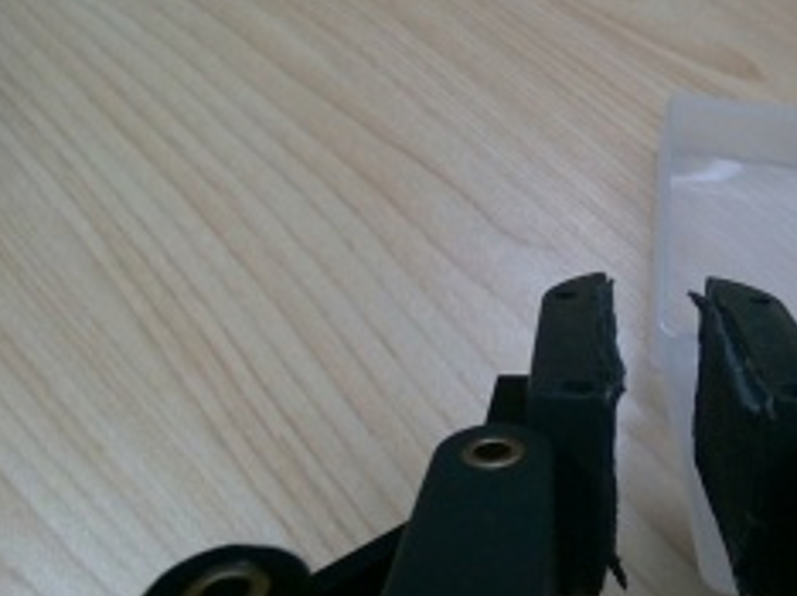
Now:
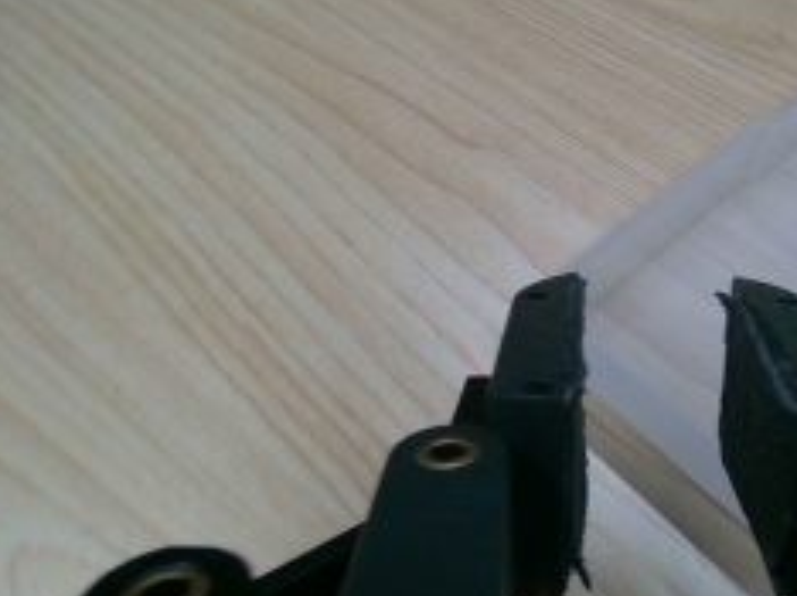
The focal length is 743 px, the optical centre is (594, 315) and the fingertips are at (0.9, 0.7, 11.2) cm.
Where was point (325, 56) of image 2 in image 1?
[371, 123]
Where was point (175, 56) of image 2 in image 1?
[214, 113]
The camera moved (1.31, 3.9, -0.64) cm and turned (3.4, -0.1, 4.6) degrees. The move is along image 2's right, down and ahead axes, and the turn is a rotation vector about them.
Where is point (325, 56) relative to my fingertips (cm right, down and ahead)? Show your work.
Match in image 1: (371, 123)
Lens distortion: small
With the camera's turn undone = (371, 123) rotated by (-3.4, 0.1, -4.6) degrees = (362, 188)
Parallax in y = 188 − 56 = 132 px
Pixels from centre = 188 − 315 = -127 px
Depth = (focal length × move down − pixels from centre × move ahead) / parallax = (743 × 3.9 − (-127) × (-0.64)) / 132 = (2897.7 − 81.28) / 132 = 2816.42 / 132 = 21.3 cm
Right of the camera = (x − centre x) × depth / focal length = (325 − 594) × 21.3 / 743 = -7.7 cm
Down from the camera = (y − centre y) × depth / focal length = (56 − 315) × 21.3 / 743 = -7.4 cm
Offset = (right, down, depth) − fingertips = (-7.7, -7.4, 21.3) − (0.9, 0.7, 11.2) = (-8.6, -8.1, 10.1) cm
Would closing now pinch that exact spot? no
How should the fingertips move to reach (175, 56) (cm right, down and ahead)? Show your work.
Match in image 1: (214, 113)
Lens distortion: small
With the camera's turn undone = (214, 113) rotated by (-3.4, 0.1, -4.6) degrees = (208, 190)
Parallax in y = 190 − 56 = 134 px
Pixels from centre = 190 − 315 = -125 px
Depth = (focal length × move down − pixels from centre × move ahead) / parallax = (743 × 3.9 − (-125) × (-0.64)) / 134 = (2897.7 − 80) / 134 = 2817.7 / 134 = 21.0 cm
Right of the camera ≈ -12.0 cm
Down from the camera ≈ -7.4 cm
Offset = (right, down, depth) − fingertips = (-12.0, -7.4, 21.0) − (0.9, 0.7, 11.2) = (-12.9, -8.1, 9.8) cm
Would closing now pinch that exact spot? no
